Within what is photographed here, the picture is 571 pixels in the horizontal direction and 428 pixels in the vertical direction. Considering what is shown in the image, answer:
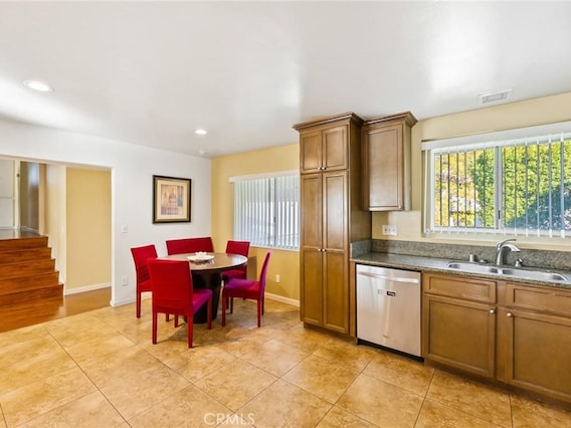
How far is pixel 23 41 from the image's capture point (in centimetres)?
167

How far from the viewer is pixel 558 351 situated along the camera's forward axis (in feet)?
6.50

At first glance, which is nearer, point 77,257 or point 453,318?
point 453,318

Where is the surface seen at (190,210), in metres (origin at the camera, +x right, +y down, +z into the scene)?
(-1.71, -0.06, 4.97)

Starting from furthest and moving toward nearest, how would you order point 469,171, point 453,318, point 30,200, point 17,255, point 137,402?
point 30,200, point 17,255, point 469,171, point 453,318, point 137,402

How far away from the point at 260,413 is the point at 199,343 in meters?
1.26

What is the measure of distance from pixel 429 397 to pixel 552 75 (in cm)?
257

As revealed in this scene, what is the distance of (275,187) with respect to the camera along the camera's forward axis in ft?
14.3

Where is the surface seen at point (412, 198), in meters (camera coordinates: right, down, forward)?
(1.40, -0.17, 3.09)

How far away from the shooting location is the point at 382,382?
7.47ft

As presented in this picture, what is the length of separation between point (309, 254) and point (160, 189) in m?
2.81

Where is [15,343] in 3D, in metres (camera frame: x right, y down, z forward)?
(-2.80, 1.34, 2.83)

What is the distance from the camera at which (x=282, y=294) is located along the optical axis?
427cm

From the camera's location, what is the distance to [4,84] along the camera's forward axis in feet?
7.28

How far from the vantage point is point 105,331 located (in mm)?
3165

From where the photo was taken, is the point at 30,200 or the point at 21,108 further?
the point at 30,200

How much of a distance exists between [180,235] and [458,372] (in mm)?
4239

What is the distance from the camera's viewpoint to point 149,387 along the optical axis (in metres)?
2.17

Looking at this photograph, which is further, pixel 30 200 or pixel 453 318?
pixel 30 200

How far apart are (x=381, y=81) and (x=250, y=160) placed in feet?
9.11

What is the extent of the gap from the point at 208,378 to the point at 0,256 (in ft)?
14.5

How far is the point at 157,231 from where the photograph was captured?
4.52 meters

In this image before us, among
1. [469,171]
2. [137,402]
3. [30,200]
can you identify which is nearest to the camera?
[137,402]
